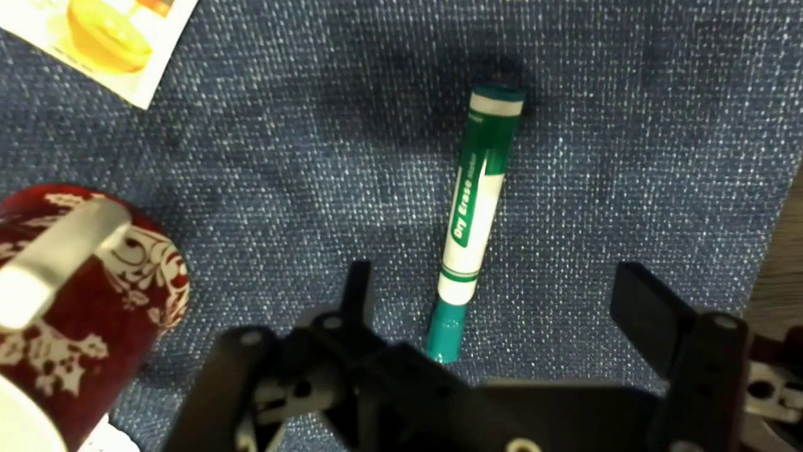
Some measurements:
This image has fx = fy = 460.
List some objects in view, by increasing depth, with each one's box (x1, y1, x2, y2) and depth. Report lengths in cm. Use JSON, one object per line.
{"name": "red white mug", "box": [0, 185, 189, 452], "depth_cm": 16.3}
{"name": "white object", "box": [0, 0, 198, 109], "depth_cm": 16.6}
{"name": "green dry erase marker", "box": [427, 83, 524, 363], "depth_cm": 16.8}
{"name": "yellow white packet", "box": [0, 0, 198, 109], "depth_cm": 16.9}

